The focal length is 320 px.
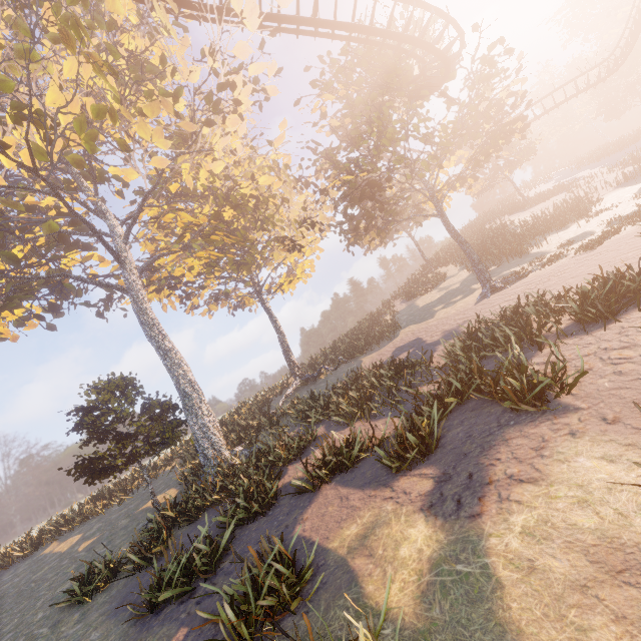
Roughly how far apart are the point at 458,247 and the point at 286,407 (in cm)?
2868

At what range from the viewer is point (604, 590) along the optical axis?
3682mm

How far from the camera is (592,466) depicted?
5.34 m

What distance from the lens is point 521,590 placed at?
408cm

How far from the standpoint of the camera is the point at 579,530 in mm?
4461

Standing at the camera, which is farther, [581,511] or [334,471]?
[334,471]

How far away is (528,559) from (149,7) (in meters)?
23.1

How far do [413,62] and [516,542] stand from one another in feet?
90.0

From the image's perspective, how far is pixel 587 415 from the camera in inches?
256

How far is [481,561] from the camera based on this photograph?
469cm

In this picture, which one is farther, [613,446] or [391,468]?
[391,468]

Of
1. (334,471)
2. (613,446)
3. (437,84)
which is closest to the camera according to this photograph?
(613,446)

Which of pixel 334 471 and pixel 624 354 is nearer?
pixel 624 354

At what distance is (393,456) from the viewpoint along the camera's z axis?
8102mm

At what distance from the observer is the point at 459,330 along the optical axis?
685 inches

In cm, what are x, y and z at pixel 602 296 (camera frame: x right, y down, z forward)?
(862, -72, 980)

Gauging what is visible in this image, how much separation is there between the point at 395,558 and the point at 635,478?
154 inches

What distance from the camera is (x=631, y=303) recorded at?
9.73 m

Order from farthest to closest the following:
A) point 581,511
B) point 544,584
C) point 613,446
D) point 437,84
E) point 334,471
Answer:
point 437,84, point 334,471, point 613,446, point 581,511, point 544,584

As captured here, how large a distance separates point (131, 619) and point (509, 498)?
8893 mm

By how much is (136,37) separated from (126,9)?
2.75m

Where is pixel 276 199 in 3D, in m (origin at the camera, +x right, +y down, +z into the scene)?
(-3.08, -8.52, 22.62)

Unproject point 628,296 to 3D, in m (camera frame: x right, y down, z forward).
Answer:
(9.83, -0.75, 10.23)
